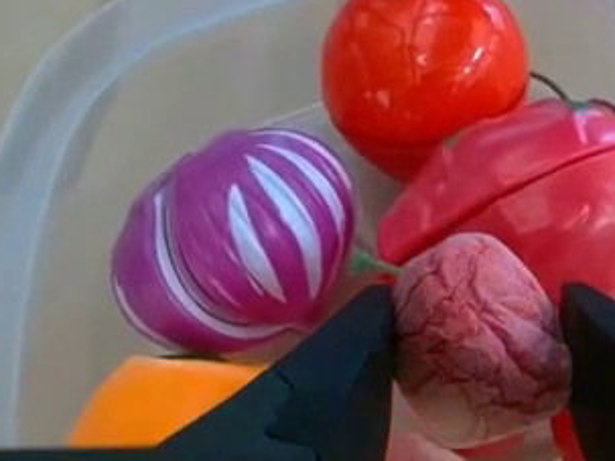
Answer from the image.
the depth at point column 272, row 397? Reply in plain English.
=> It's 7.0 centimeters away.
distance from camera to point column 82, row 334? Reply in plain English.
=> Somewhere near 19.3 centimeters.
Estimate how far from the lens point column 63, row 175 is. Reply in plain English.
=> The depth is 22.6 centimeters.
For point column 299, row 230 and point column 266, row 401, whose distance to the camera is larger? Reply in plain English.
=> My answer is point column 299, row 230.
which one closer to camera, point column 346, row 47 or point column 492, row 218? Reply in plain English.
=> Point column 492, row 218 is the nearer one.
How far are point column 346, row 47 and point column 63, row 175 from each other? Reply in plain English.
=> Around 11.4 centimeters.
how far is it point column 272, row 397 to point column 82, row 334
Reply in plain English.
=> About 13.6 centimeters.
